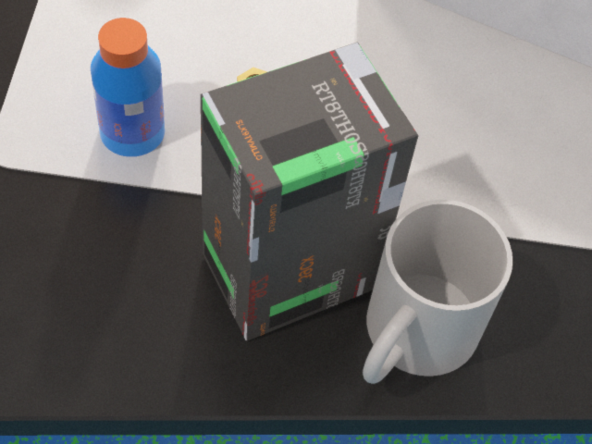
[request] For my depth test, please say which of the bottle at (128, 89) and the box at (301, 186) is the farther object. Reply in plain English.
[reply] The bottle is deeper.
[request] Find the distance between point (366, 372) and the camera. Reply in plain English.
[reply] Approximately 62.0cm.
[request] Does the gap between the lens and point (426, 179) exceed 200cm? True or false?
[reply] False
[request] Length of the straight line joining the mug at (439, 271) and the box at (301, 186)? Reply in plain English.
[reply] Roughly 18.3cm.
